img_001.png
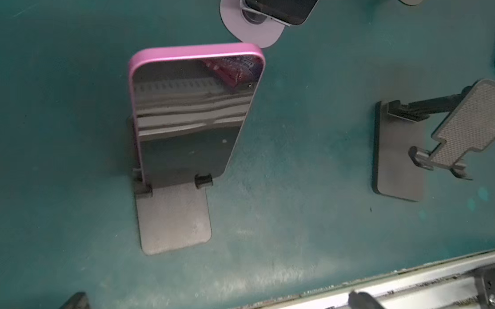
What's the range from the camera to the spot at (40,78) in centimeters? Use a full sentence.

The distance from the camera to the spot at (40,78) is 26.7 centimetres.

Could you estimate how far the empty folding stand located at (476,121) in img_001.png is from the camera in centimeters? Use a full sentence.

The depth of the empty folding stand located at (476,121) in img_001.png is 31.5 centimetres.

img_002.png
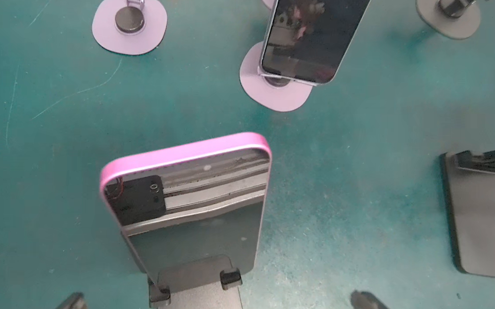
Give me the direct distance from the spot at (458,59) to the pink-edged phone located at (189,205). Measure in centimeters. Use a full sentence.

The distance of the spot at (458,59) from the pink-edged phone located at (189,205) is about 40.1 centimetres.

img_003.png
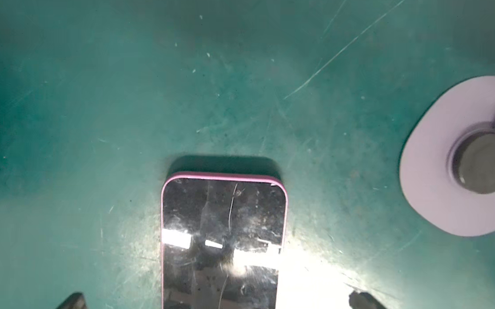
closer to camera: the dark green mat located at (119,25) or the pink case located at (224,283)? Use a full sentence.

Between the pink case located at (224,283) and the dark green mat located at (119,25), the nearer to the camera turns out to be the dark green mat.

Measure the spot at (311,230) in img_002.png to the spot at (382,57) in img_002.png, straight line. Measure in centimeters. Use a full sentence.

The distance from the spot at (311,230) in img_002.png to the spot at (382,57) in img_002.png is 21.7 centimetres.

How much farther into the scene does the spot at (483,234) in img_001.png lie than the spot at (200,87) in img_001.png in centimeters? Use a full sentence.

From the viewpoint, the spot at (483,234) in img_001.png is farther than the spot at (200,87) in img_001.png by approximately 27.6 centimetres.

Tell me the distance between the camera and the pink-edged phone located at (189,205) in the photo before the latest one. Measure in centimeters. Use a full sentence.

From where the picture was taken, the pink-edged phone located at (189,205) in the photo before the latest one is about 13.5 centimetres away.

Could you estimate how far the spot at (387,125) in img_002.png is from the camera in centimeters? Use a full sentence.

The distance between the lens and the spot at (387,125) in img_002.png is 34.4 centimetres.

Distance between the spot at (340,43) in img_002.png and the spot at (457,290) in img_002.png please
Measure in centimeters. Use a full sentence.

distance from the spot at (340,43) in img_002.png to the spot at (457,290) in img_002.png is roughly 24.0 centimetres

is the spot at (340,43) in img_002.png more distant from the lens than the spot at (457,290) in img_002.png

No

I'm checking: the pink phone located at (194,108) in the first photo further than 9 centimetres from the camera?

Yes

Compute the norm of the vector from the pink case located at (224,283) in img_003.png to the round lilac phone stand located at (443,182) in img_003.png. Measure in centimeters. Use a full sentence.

The distance separating the pink case located at (224,283) in img_003.png and the round lilac phone stand located at (443,182) in img_003.png is roughly 13.7 centimetres.

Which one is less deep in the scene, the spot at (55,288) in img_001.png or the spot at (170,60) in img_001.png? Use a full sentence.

Of the spot at (55,288) in img_001.png and the spot at (170,60) in img_001.png, the lower depth value goes to the spot at (170,60) in img_001.png.

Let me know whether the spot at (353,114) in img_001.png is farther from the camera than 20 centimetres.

Yes

